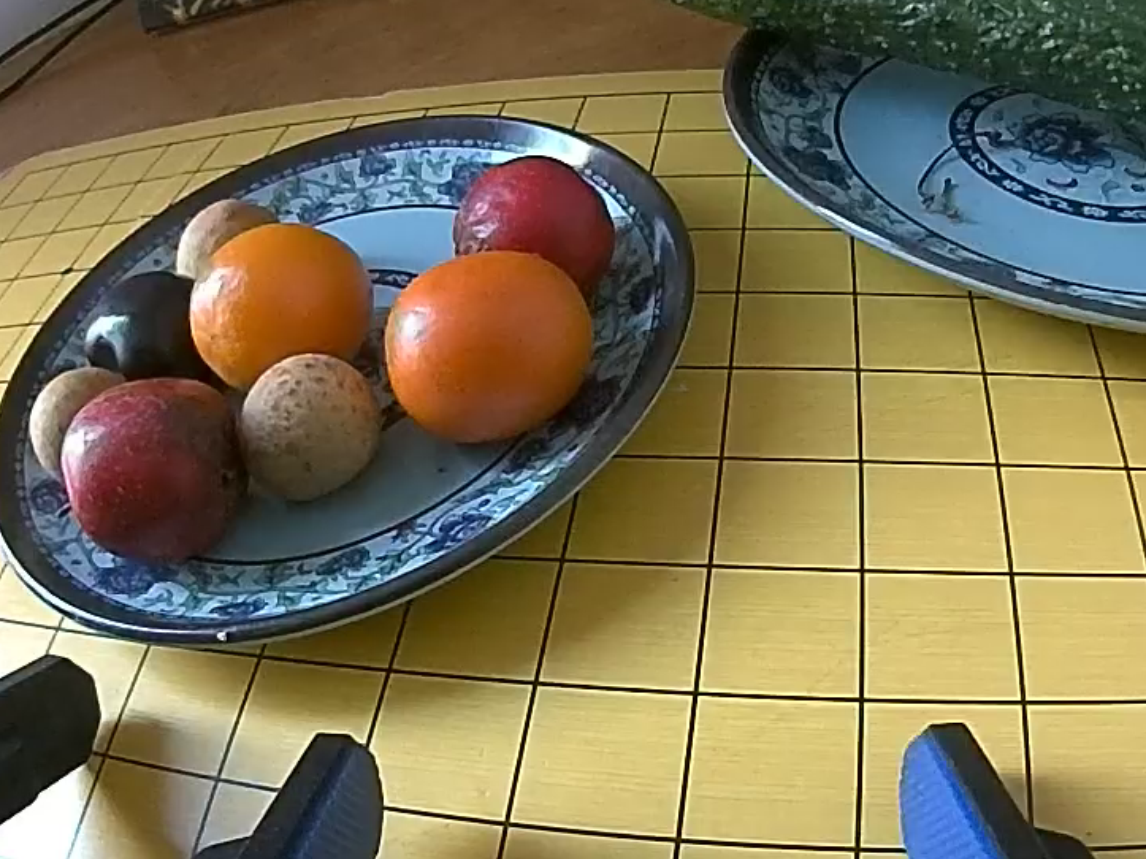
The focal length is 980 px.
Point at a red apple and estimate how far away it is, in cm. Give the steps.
Pixel: (523, 205)
Edge pixels: (466, 193), (612, 241)
Size in the image = √((612 - 466)² + (241 - 193)²) = 154 px
Physical size ≈ 2.8 cm
Depth = focal length × physical size / size in the image = 980 × 2.8 / 154 = 17.8 cm
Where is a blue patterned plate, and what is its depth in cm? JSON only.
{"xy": [425, 512], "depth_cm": 15.7}
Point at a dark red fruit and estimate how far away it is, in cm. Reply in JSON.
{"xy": [152, 469], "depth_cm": 14.0}
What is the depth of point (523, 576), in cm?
15.4
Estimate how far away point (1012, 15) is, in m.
0.18
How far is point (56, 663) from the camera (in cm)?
12.9
